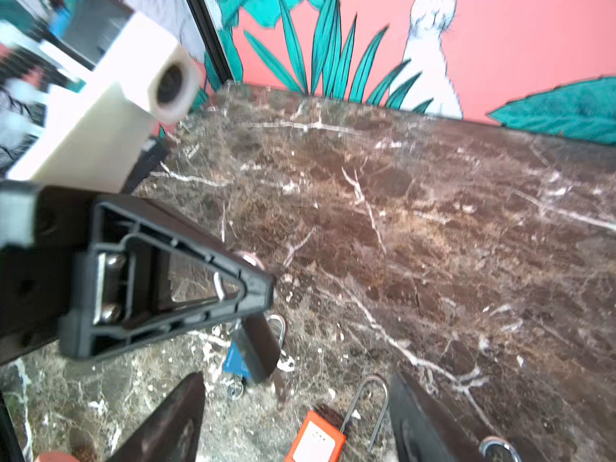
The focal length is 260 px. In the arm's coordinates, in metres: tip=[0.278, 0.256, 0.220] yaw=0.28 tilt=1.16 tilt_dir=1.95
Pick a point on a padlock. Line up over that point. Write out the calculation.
Padlock: at (319, 441)
Going straight down, the gripper lands at: (337, 432)
Error right in the picture ≈ -0.016 m
Error up in the picture ≈ -0.006 m
Picture right, in the arm's axes = (cos(yaw), sin(yaw)) = (cos(0.28), sin(0.28)) = (0.961, 0.276)
Picture up, in the arm's axes = (-sin(yaw), cos(yaw)) = (-0.276, 0.961)
Move = error right × picture right + error up × picture up = -0.016 × (0.961, 0.276) + (-0.006) × (-0.276, 0.961) = (-0.014, -0.010) m
Goal = tip + move = (0.278, 0.256) + (-0.014, -0.010) = (0.264, 0.246) m
Distance to move = √((-0.014)² + (-0.010)²) = 0.017 m
Lined up before moving (within 0.02 m)? 0.017 < 0.02, so yes
